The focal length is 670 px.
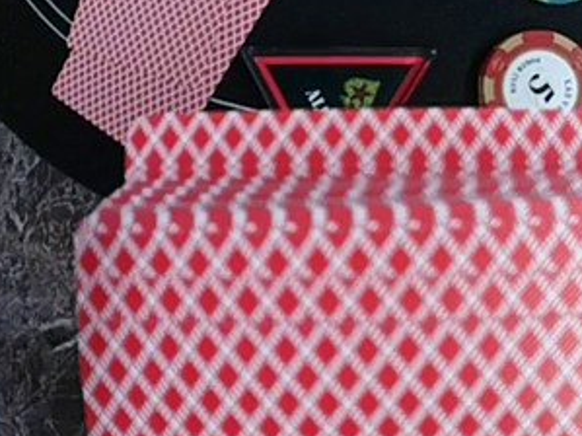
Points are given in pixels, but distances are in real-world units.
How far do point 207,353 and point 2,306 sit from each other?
0.248 m

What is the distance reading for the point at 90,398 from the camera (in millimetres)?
67

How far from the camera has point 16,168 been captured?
0.887ft

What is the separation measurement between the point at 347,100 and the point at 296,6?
0.040 metres

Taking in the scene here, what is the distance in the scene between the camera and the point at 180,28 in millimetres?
246

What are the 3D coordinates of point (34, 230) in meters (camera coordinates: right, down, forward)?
(-0.110, 0.007, 0.271)

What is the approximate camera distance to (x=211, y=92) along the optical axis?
0.805ft

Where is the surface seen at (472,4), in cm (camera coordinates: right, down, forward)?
(6.3, -7.5, 22.2)

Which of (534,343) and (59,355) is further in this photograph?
(59,355)

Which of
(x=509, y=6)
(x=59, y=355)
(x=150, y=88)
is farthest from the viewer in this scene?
(x=59, y=355)

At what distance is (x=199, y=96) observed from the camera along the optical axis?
24.6cm

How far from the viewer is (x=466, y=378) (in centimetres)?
6.1

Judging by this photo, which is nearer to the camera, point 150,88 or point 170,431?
point 170,431

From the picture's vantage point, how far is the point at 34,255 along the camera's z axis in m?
0.272

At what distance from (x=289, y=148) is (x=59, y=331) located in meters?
0.229

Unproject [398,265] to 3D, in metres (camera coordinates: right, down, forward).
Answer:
(0.010, 0.004, 0.061)

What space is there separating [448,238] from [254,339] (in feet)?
0.068

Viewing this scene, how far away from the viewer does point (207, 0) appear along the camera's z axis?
24.2 cm

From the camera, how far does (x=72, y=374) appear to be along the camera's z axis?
10.79 inches

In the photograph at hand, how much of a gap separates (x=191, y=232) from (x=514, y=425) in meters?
0.036

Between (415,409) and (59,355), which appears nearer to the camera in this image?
(415,409)

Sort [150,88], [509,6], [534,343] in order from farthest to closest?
[150,88], [509,6], [534,343]
